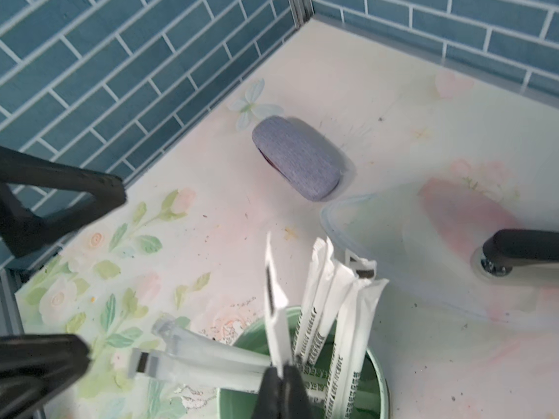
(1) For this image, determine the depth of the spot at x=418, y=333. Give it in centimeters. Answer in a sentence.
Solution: The spot at x=418, y=333 is at a depth of 34.9 centimeters.
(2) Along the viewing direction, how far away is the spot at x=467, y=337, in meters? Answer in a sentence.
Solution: The spot at x=467, y=337 is at a depth of 0.335 meters.
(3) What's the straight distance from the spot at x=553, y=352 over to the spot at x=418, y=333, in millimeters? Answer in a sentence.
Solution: The direct distance between the spot at x=553, y=352 and the spot at x=418, y=333 works out to 113 millimeters.
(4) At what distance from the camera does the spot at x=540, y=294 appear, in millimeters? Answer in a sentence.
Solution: The spot at x=540, y=294 appears at a camera distance of 334 millimeters.
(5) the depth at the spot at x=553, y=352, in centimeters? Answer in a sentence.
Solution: The distance between the lens and the spot at x=553, y=352 is 31.2 centimeters.
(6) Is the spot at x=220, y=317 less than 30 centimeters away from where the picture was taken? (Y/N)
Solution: N
